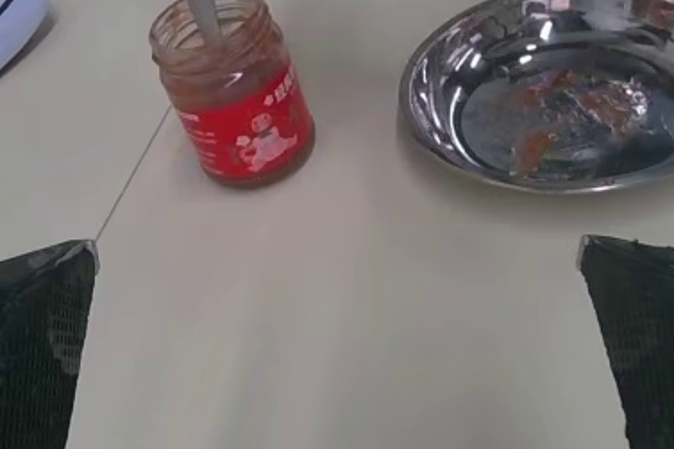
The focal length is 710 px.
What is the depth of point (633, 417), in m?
0.088
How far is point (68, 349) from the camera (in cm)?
8.9
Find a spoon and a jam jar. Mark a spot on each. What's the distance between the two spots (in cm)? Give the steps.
Spoon: pixel (202, 6), depth ≈ 28.8 cm
Jam jar: pixel (236, 88), depth ≈ 30.6 cm
Gap across the image ≈ 3.4 cm
Depth gap = 30.6 - 28.8 = 1.8 cm
Distance = √(gap across the image² + depth gap²) = √(3.4² + 1.8²) = 3.8 cm
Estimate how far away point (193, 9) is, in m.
0.290
